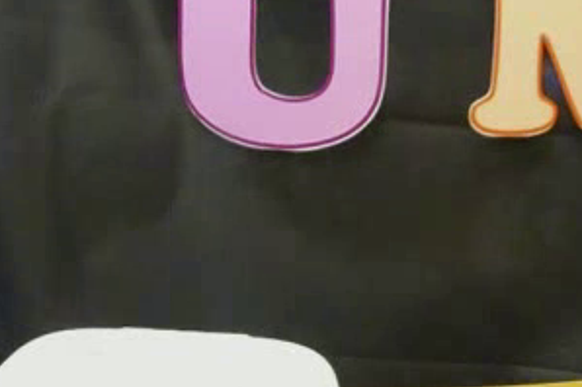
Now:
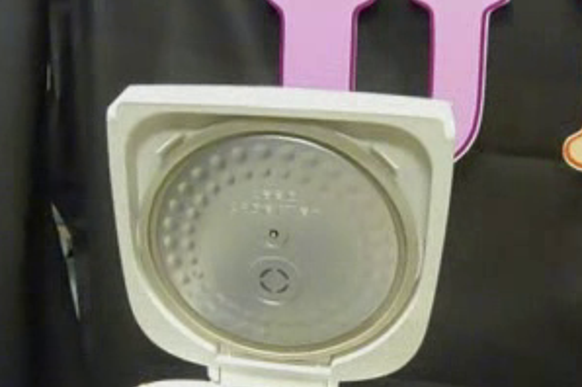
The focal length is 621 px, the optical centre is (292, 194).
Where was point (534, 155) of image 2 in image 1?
[439, 121]
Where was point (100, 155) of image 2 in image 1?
out of view
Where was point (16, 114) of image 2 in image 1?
out of view
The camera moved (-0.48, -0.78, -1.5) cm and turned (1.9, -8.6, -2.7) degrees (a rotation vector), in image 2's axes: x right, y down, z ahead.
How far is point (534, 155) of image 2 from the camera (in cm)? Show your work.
Same point in image 1: (439, 121)
Lens distortion: too large to triangulate
Depth by eye ≈ 76.2 cm
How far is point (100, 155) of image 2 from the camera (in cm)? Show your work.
Same point in image 1: out of view, so can't triangulate
Depth by eye ≈ 77.9 cm
